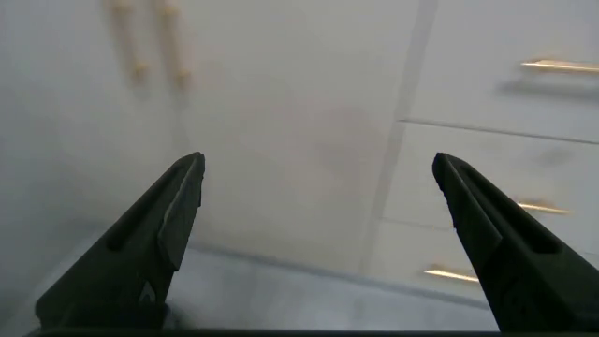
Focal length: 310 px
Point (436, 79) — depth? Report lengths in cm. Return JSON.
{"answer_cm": 39.0}
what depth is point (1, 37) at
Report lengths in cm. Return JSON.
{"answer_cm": 49.6}
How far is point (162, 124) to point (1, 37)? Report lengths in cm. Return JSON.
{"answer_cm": 28.5}
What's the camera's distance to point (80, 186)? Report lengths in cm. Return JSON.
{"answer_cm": 70.8}
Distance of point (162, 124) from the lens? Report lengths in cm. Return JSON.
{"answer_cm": 53.5}
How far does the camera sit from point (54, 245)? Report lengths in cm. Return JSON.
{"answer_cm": 77.8}
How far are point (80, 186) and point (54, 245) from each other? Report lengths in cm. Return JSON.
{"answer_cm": 20.7}
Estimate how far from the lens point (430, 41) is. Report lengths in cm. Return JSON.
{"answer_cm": 36.5}
